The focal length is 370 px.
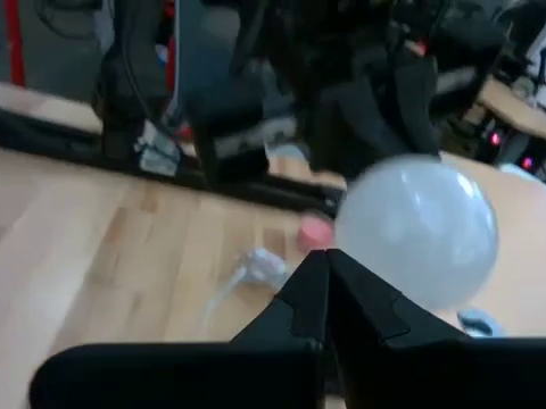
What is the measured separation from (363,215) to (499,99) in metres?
2.954

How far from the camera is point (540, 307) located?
596 mm

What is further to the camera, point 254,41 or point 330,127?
point 254,41

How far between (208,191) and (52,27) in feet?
8.549

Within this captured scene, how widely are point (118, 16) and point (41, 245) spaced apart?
0.281 metres

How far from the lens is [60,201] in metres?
0.488

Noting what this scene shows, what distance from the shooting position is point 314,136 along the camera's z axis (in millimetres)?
190

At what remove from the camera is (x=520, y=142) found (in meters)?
2.310

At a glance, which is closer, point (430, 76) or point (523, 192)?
point (430, 76)

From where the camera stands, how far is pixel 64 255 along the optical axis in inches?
16.75

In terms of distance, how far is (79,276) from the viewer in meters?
0.408

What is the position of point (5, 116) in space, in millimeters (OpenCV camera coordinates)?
(-365, -121, 528)

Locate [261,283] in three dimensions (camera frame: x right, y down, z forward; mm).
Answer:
(-14, 100, 473)

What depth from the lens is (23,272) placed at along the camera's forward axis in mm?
393

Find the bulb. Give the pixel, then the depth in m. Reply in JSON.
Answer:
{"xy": [418, 232], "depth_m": 0.126}

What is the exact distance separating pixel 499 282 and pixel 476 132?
313.6cm

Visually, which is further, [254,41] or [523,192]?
[523,192]

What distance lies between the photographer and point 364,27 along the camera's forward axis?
19.0cm
